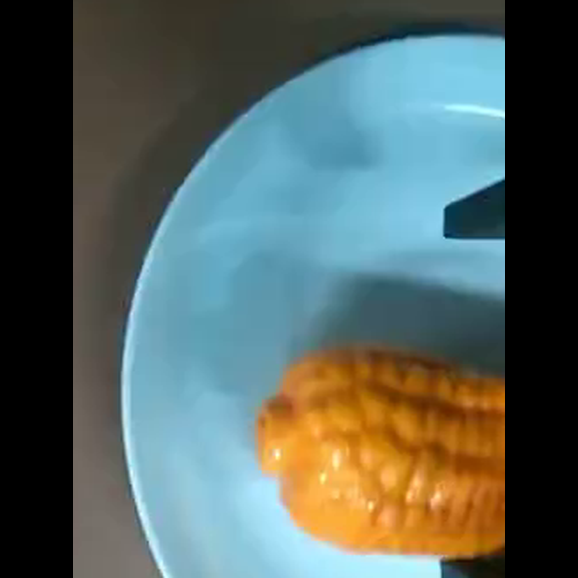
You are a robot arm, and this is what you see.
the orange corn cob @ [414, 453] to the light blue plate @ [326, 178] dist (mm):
81
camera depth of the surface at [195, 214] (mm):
167
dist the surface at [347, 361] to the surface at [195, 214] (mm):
53
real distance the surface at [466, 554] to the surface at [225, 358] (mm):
70
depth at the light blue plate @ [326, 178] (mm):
186
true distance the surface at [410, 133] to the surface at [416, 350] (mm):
60
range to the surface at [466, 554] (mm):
141
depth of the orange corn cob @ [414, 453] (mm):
135
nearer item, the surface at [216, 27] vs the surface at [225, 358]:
surface at [225, 358]
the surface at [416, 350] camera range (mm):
182
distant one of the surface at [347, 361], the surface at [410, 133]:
surface at [410, 133]
